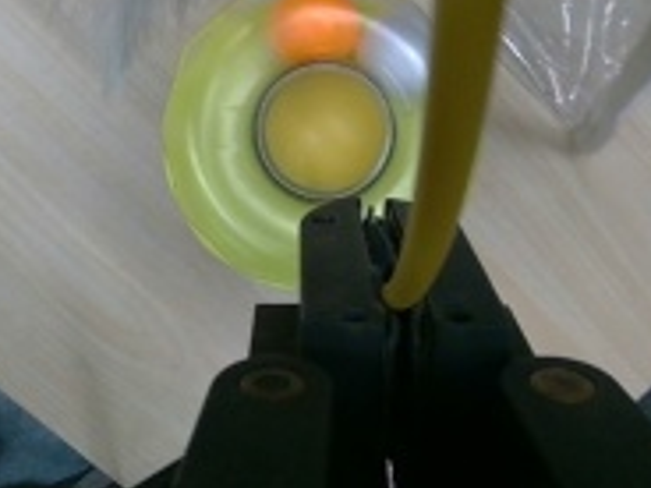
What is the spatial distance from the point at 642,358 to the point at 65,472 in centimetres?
28.5

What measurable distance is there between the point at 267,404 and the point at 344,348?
14 mm

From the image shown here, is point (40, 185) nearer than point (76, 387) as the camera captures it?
Yes

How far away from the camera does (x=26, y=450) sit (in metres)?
0.376

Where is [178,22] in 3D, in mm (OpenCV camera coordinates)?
(-57, -86, 295)

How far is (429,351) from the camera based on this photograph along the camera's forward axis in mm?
82

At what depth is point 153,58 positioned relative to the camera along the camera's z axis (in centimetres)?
29.7

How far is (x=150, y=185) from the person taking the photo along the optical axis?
310 millimetres

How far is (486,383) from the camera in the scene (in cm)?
8.2

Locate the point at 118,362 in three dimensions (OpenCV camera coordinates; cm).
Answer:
(-8.9, 5.0, 32.8)

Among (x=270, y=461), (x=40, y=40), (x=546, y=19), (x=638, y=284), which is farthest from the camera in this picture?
(x=638, y=284)

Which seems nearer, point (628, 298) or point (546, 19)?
point (546, 19)

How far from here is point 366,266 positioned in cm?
9.9

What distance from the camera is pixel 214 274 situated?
12.72 inches

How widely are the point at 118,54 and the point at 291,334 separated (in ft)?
0.759

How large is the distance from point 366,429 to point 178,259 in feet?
0.803

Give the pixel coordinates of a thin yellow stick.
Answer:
(461, 19)

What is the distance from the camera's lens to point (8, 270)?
0.312 m
